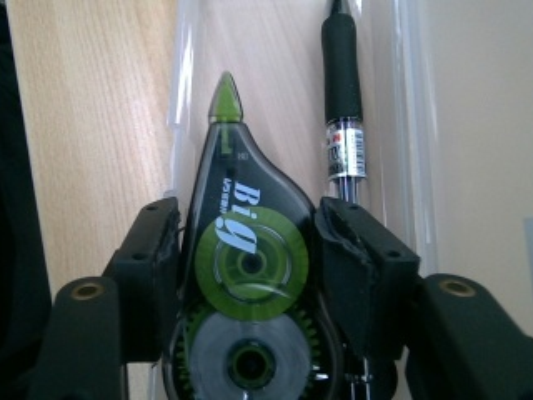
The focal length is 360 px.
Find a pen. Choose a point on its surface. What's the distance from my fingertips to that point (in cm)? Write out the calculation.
Where the fingertips would meet: pixel (246, 221), depth ~ 11.2 cm
Pen: pixel (342, 85), depth ~ 12.2 cm
Ahead = object depth - fingertip depth = 12.2 - 11.2 = 1.0 cm
Right of the fingertips ~ 3.3 cm
Down from the fingertips ~ -4.5 cm
Straight-line distance = sqrt(ahead**2 + right**2 + down**2) = sqrt(1.0**2 + 3.3**2 + (-4.5)**2) = 5.7 cm
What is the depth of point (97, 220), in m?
0.134
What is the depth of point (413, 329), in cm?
6.7
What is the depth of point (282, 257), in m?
0.087
